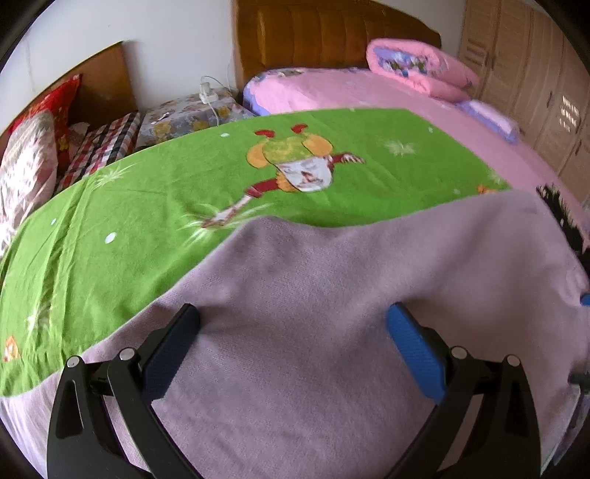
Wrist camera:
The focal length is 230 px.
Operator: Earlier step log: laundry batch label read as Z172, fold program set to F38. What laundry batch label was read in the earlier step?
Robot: The laundry batch label was Z172.
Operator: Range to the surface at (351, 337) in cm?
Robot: 10cm.
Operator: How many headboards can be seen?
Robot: Two headboards can be seen.
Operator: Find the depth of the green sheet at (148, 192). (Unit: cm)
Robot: 18cm.
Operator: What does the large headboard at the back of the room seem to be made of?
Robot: It seems to be made of wood.
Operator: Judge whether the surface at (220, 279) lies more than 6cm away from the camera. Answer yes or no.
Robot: Yes.
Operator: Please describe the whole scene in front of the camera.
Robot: The view shows a bedroom with a mauve cloth spread in the foreground, partly covering a bright green sheet with cartoon designs. Behind it are another bed with pink bedding, a table between two wooden headboards, and a wardrobe on the right. Black gripper fingers reach in from the bottom of the view.
